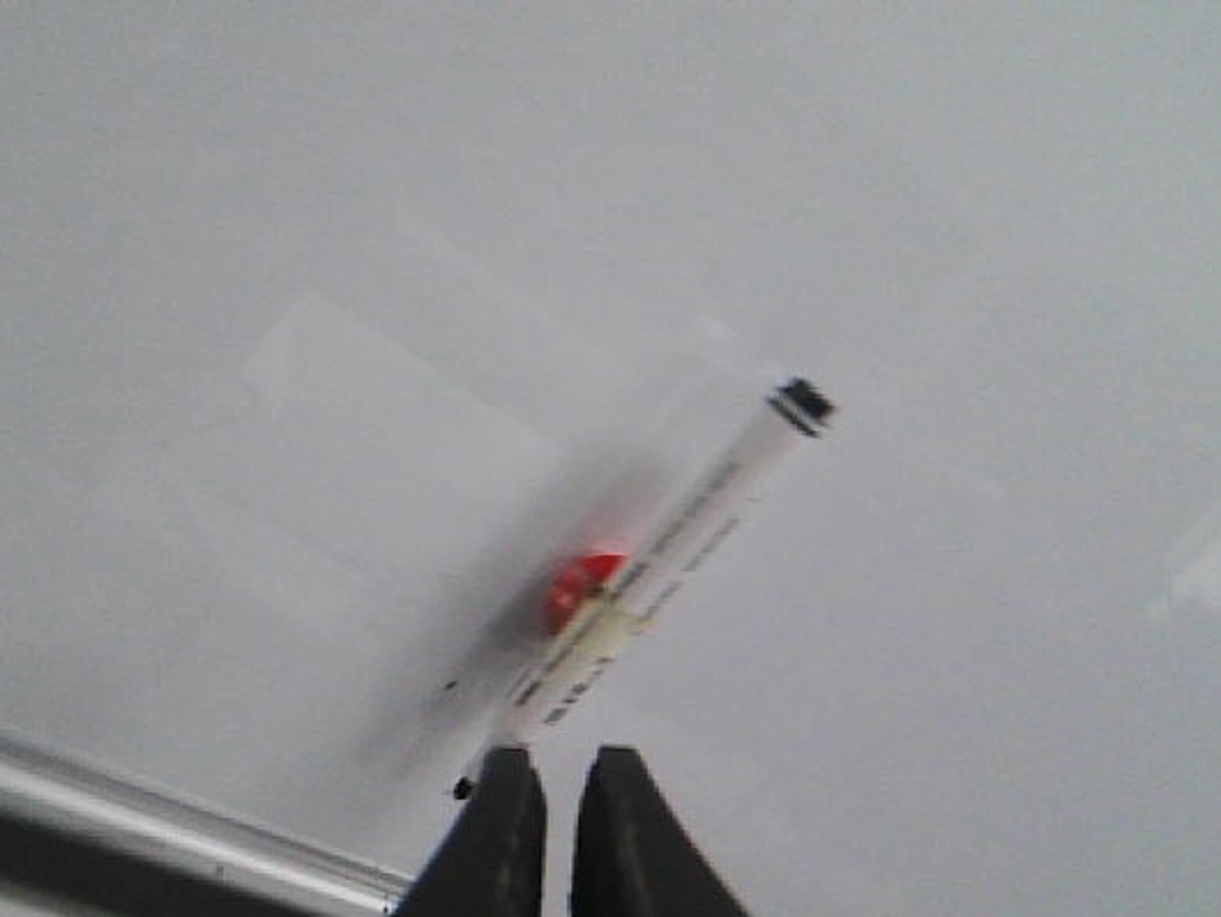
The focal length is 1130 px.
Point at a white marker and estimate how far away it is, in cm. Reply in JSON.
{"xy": [646, 581], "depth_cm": 26.1}
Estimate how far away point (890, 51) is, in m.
0.228
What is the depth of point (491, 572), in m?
0.258
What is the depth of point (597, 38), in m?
0.213
